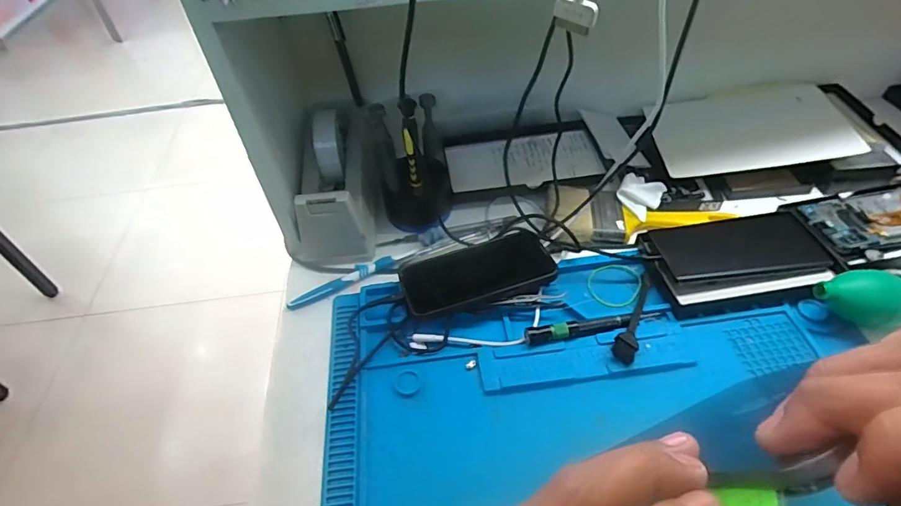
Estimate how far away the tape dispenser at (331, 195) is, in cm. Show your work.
Edge pixels: (335, 108), (335, 264)
True span across the line of sight ≈ 17.2 cm
Apparent span = 264 - 108 = 156 px
Focal length ≈ 490 px
Distance = focal length * true span / apparent span = 490 * 17.2 / 156 = 54.0 cm
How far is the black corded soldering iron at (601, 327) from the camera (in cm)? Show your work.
Edge pixels: (524, 337), (662, 315)
True span across the line of sight ≈ 12.8 cm
Apparent span = sqrt((662 - 524)^2 + (337 - 315)^2) = 140 px
Distance = focal length * true span / apparent span = 490 * 12.8 / 140 = 44.8 cm
